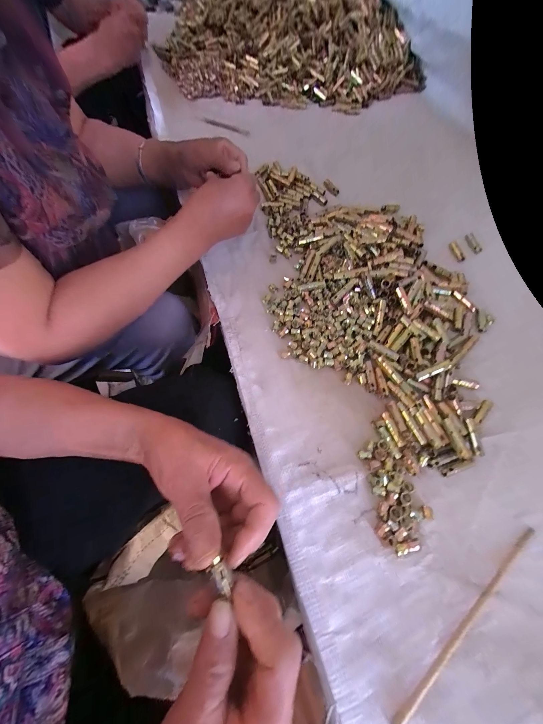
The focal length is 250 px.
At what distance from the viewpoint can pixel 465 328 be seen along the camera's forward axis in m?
0.369

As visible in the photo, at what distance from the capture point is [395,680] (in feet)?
0.661

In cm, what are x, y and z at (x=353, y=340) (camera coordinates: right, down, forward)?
(11.3, -3.0, 35.0)

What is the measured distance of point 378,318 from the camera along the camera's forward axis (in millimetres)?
360

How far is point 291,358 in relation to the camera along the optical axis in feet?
1.108

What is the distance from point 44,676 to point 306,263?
1.716ft

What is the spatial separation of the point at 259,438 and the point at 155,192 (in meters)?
0.488

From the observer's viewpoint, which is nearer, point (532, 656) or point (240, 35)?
point (532, 656)

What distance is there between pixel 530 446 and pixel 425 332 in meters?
0.175

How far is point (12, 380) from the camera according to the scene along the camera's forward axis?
25.7 centimetres

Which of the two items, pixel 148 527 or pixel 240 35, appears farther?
pixel 240 35

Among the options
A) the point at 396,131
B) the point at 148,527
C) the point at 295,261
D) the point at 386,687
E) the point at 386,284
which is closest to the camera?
the point at 386,687

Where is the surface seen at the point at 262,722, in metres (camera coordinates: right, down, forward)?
(-0.004, 0.181, 0.127)

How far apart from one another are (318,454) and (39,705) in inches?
12.62

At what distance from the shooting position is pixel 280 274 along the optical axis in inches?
15.50

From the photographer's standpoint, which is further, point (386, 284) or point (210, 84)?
point (210, 84)

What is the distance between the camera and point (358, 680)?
201mm

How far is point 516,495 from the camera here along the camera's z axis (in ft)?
0.886

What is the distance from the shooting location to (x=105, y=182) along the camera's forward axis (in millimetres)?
393

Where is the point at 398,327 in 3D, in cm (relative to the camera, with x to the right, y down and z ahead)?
(17.8, -4.8, 35.5)

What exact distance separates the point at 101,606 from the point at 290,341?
0.431 metres

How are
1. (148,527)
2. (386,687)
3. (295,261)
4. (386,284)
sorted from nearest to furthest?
(386,687) < (148,527) < (386,284) < (295,261)

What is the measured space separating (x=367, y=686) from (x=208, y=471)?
213mm
